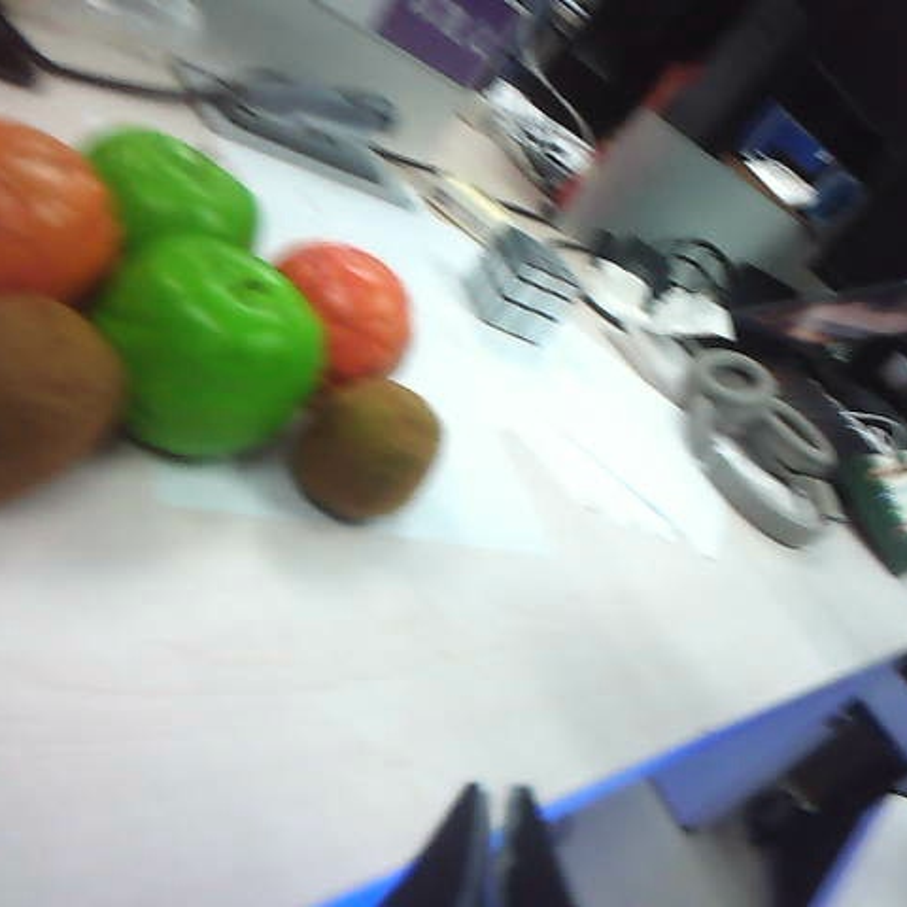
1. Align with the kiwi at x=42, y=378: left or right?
Left
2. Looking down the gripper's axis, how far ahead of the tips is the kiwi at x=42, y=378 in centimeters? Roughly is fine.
16 centimetres
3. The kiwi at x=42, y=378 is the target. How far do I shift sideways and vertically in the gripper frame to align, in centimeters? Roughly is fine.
15 centimetres left, then 2 centimetres down
